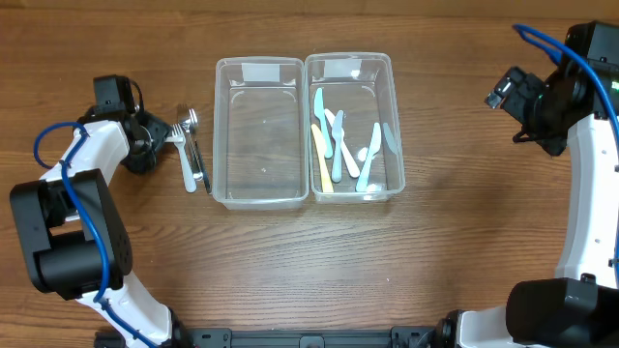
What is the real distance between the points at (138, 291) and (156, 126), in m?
0.359
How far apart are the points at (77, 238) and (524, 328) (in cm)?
49.0
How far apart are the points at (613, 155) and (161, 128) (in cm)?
71.6
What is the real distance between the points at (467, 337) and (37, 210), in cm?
59.6
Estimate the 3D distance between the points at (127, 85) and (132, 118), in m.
0.095
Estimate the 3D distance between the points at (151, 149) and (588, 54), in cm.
70.9
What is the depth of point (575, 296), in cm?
40.6
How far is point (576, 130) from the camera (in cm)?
48.6
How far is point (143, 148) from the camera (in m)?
0.796
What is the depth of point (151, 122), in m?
0.843
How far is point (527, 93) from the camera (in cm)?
65.0
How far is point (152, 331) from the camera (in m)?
0.624
